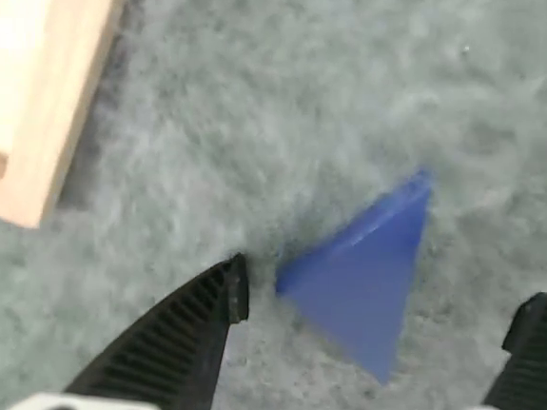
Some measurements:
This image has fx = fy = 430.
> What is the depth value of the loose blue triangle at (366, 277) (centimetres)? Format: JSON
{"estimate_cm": 12.7}
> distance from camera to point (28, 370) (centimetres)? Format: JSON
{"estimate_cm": 13.9}
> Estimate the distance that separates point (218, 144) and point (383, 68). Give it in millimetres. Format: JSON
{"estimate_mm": 45}
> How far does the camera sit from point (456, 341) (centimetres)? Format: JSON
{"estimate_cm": 14.5}
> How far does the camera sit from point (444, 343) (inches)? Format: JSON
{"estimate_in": 5.7}
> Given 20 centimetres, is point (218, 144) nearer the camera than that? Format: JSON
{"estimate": true}
